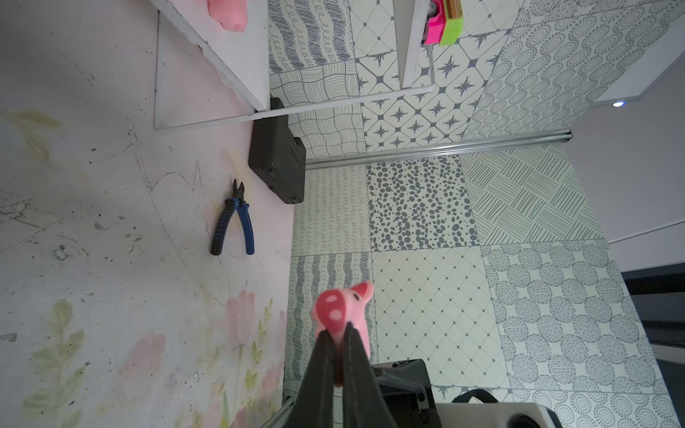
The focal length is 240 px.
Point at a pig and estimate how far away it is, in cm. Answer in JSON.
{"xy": [341, 304], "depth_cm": 9.4}
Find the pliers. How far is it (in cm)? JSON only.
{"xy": [236, 202], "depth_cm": 46.5}
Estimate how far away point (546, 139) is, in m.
0.816
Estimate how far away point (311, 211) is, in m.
0.923
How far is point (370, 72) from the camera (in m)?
0.608
